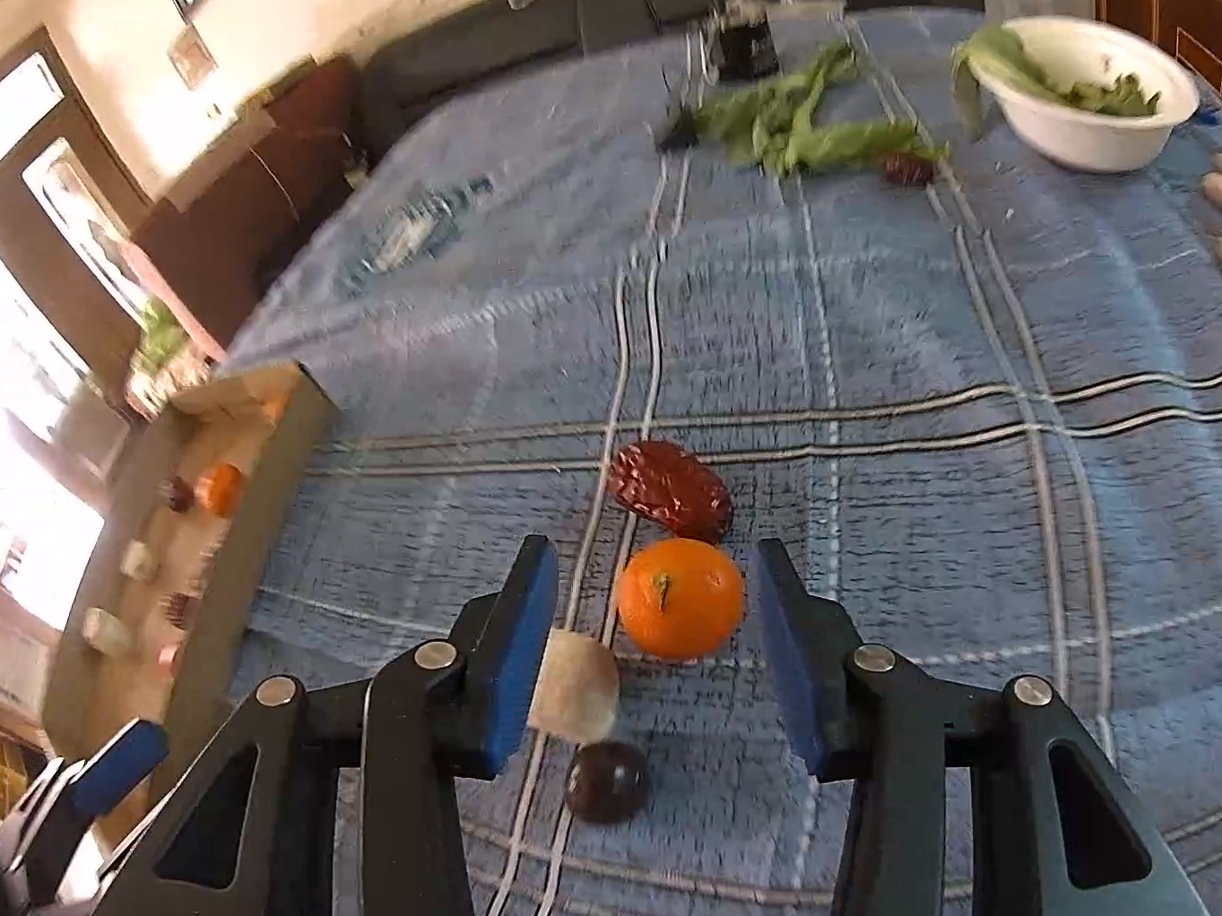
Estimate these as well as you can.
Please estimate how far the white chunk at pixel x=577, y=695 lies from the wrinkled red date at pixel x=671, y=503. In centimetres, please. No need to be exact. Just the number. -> 6
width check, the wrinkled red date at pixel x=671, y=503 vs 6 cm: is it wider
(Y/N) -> N
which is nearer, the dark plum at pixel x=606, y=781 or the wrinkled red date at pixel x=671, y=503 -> dark plum
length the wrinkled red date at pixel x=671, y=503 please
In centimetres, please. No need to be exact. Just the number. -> 4
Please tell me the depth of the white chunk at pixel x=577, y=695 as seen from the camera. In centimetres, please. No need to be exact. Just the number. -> 13
